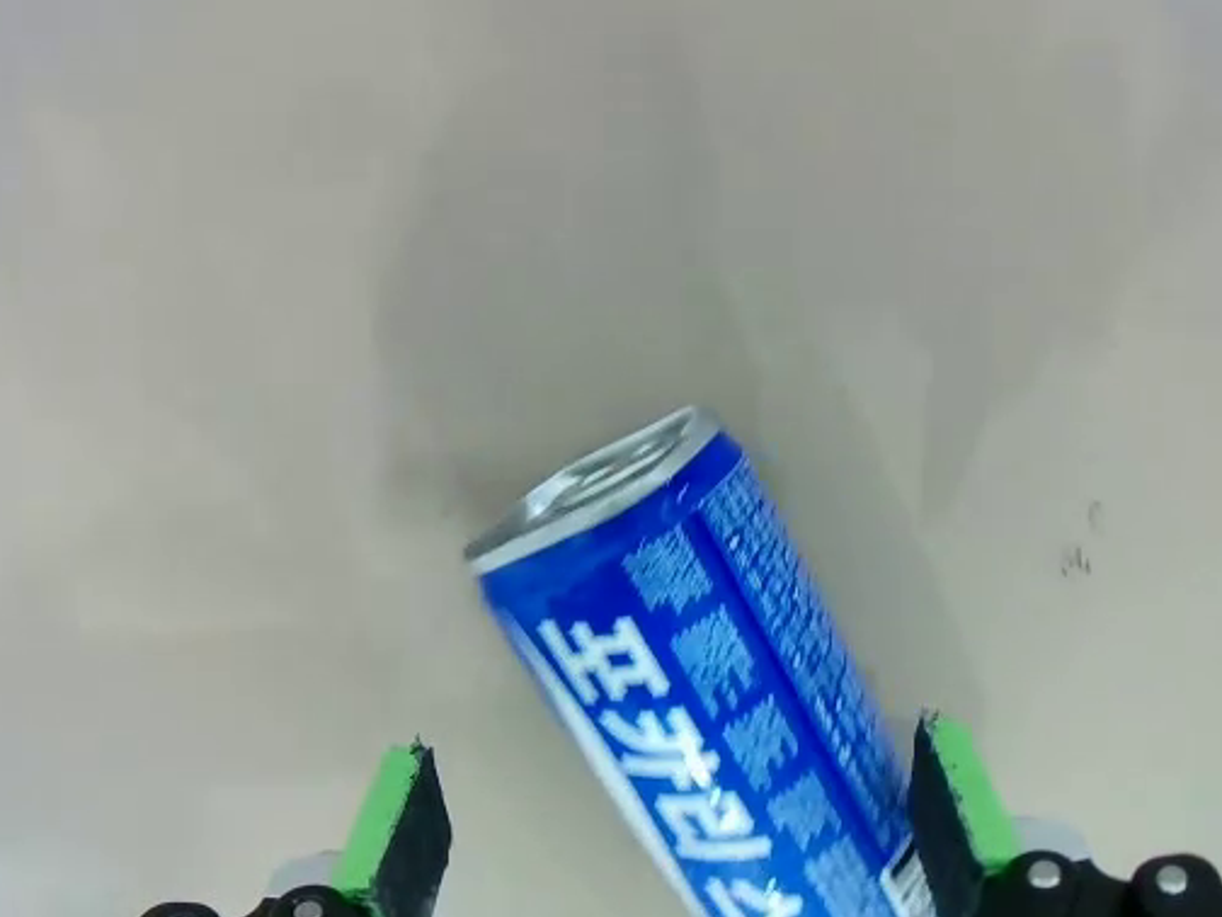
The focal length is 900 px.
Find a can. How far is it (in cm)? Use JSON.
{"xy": [694, 653], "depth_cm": 13.8}
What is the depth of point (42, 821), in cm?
17.8
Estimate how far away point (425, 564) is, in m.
0.18
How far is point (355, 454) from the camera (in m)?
0.17
